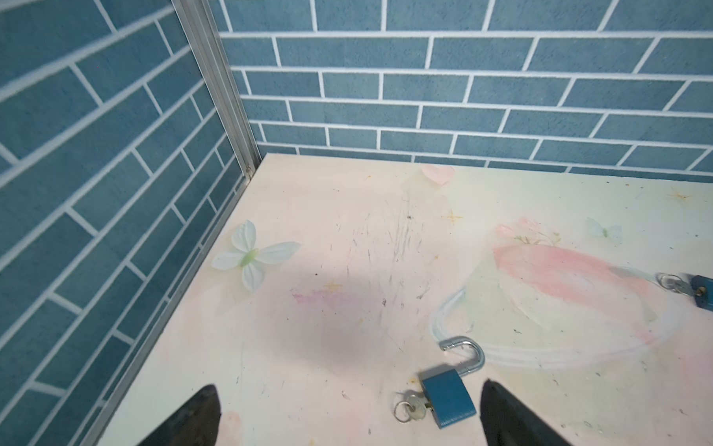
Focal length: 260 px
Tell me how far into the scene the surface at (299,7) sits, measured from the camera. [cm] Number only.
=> 35.8
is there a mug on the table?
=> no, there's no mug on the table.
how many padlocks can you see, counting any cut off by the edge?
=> two padlocks
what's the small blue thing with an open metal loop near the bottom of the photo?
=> it's an open padlock with keys in it.
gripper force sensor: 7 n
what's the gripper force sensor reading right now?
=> 7 n
